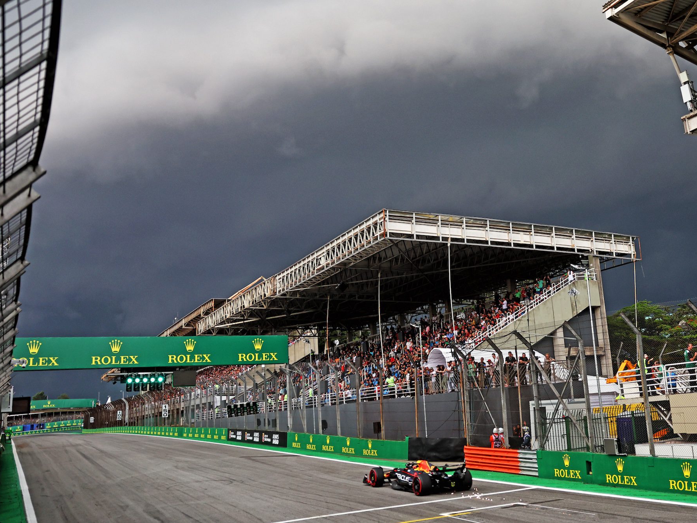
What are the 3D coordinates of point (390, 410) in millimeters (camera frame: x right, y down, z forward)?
(1871, 6643, 27451)

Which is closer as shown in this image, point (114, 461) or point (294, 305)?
point (114, 461)

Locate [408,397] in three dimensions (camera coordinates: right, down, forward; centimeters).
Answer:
(258, 581, 2630)

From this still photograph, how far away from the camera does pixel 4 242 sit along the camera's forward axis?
293 inches

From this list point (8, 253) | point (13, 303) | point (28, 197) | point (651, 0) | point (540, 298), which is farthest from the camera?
point (540, 298)

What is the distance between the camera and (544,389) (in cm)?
2092

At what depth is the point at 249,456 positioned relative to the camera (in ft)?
81.1

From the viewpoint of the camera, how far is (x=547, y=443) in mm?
17122

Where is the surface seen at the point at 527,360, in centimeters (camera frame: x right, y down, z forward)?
(629, 347, 2183)

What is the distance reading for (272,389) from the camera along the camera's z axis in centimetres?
3365

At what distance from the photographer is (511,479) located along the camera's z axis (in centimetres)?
1580

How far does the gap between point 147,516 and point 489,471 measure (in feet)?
32.4

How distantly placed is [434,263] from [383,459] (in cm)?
1738

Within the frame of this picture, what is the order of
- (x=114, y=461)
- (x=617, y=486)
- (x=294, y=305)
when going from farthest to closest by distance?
(x=294, y=305) → (x=114, y=461) → (x=617, y=486)

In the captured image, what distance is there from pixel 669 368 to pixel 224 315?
36751 millimetres

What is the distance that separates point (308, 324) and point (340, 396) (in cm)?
2363

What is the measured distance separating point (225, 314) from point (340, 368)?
13695 millimetres

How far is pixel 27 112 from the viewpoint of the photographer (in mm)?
4924

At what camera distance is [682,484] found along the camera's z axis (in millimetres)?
12528

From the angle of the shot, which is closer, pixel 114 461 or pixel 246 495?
pixel 246 495

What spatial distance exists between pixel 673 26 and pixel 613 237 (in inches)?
692

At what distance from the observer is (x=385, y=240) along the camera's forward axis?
95.6 ft

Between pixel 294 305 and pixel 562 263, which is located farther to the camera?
pixel 294 305
